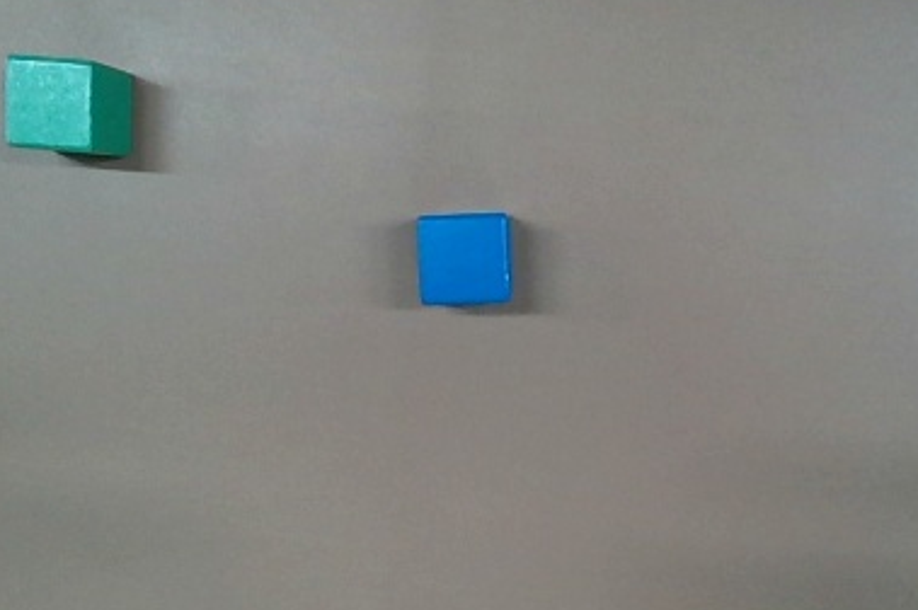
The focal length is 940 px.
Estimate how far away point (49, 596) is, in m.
0.61
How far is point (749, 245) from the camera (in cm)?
56.1
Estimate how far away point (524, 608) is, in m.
0.60
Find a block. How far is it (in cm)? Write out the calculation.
Position in the image: (69, 107)
Opposite edges: (66, 151), (72, 59)
Apparent size = √((72 − 66)² + (151 − 59)²) = 92 px
Physical size ≈ 5.0 cm
Depth = focal length × physical size / apparent size = 940 × 5.0 / 92 = 51.1 cm
